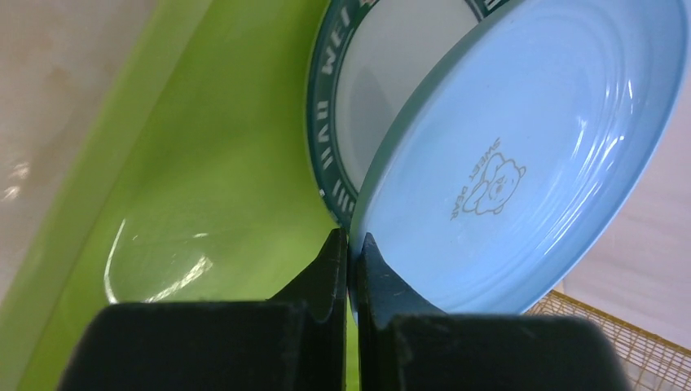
<question>Which is closest to the camera between the spot at [556, 339] and the spot at [130, 224]? Answer in JSON.</question>
<answer>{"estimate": "spot at [556, 339]"}</answer>
<question>Which object lies further away from the lens, the spot at [671, 206] or the spot at [626, 192]? Answer in JSON.</question>
<answer>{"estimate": "spot at [671, 206]"}</answer>
<question>What distance is the spot at [18, 101] from the camera at? In cm, please. Answer in JSON.</question>
<answer>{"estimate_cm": 12.1}</answer>
<question>What's the camera's distance to the spot at [132, 282]? In cm, please. Answer in JSON.</question>
<answer>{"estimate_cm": 15.6}</answer>
<question>If I'm looking through this camera, how far away is the spot at [336, 273]? In cm, please. Answer in JSON.</question>
<answer>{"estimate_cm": 9.7}</answer>
<question>how far away is the spot at [336, 273] from the spot at [18, 101]
In cm, please. Answer in JSON.</question>
<answer>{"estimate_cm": 12.6}</answer>
